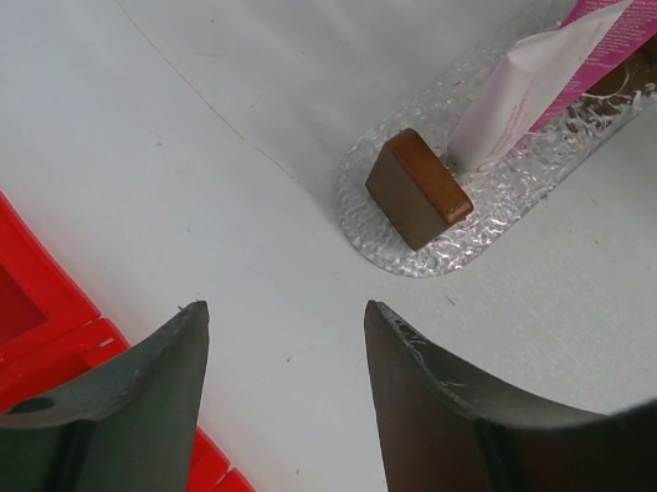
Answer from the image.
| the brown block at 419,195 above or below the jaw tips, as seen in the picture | Above. |
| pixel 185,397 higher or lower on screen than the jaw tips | Lower. |
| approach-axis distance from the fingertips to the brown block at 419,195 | 114 mm. |
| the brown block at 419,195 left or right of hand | Right. |
